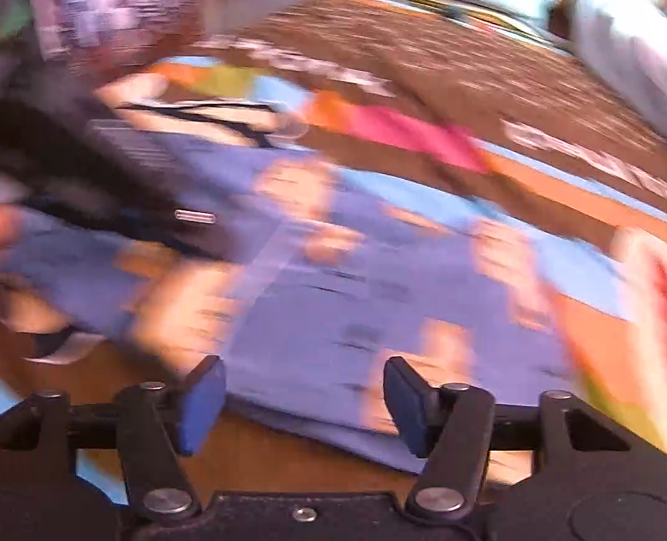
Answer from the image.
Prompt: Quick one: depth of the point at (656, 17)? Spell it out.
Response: one hundred three centimetres

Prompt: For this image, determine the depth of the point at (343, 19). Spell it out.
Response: eighty-six centimetres

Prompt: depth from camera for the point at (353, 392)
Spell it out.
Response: twenty-one centimetres

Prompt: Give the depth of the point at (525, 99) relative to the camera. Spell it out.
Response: sixty-seven centimetres

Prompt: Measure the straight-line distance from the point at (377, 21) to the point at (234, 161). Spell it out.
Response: seventy-eight centimetres

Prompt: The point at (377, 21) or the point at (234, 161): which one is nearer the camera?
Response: the point at (234, 161)

